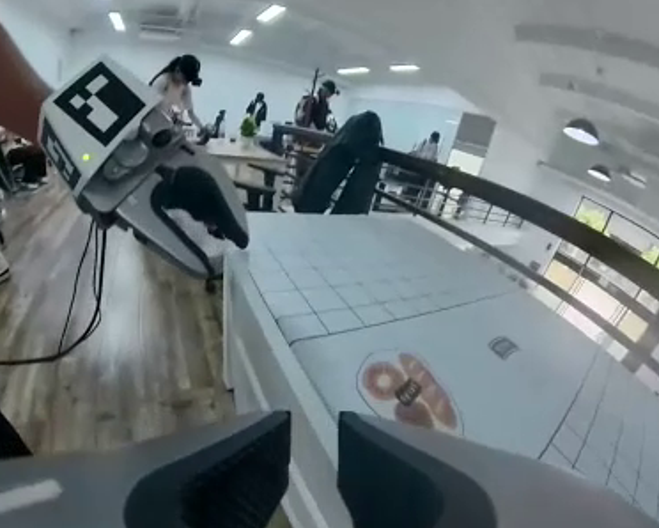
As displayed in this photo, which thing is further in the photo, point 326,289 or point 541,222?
point 541,222

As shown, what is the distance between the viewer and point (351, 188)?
126.6cm

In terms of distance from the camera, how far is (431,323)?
476mm

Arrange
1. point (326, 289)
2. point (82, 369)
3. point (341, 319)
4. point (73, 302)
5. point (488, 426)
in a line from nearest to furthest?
point (488, 426) < point (341, 319) < point (326, 289) < point (82, 369) < point (73, 302)

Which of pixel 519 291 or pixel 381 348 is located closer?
pixel 381 348

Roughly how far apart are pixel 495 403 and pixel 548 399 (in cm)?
13.4

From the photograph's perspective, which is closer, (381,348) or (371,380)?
(371,380)

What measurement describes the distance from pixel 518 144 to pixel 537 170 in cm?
76.6

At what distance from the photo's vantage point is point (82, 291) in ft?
4.132

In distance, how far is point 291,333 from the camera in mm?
370

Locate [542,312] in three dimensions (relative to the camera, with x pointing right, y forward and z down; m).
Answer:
(0.615, 0.651, 0.130)

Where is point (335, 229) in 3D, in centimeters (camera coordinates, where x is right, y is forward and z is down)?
(1.9, 80.4, -10.4)

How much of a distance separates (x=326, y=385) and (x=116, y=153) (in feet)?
1.046

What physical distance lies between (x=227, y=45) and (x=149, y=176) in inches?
248.08

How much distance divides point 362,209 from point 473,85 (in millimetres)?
3644

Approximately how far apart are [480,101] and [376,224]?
4046 millimetres

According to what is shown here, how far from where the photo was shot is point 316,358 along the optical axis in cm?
34.1

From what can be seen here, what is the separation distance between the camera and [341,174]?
48.64 inches

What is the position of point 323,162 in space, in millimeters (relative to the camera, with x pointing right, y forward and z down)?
(-27, 1225, -479)

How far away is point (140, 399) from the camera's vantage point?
857mm

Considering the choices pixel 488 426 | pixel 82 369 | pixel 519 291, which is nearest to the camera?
pixel 488 426

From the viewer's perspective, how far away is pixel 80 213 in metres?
2.099

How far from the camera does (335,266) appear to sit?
58.7 centimetres
